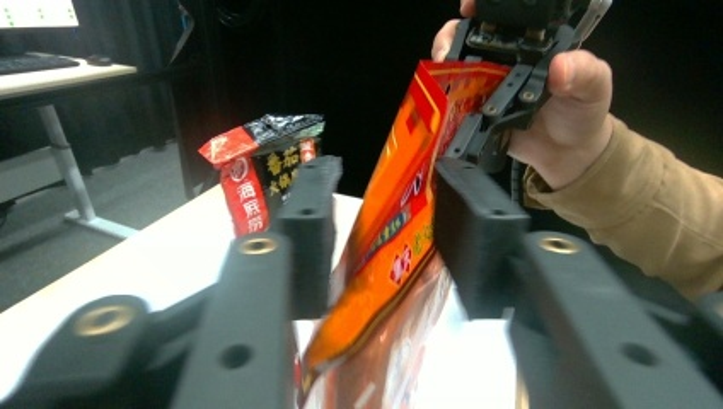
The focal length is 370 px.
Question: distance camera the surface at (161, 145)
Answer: Around 255.2cm.

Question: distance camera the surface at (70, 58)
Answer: Around 134.0cm.

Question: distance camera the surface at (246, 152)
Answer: Around 37.7cm.

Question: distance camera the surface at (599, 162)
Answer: Around 30.3cm.

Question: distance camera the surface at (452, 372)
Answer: Around 37.5cm.

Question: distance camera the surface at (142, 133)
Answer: Around 240.6cm.

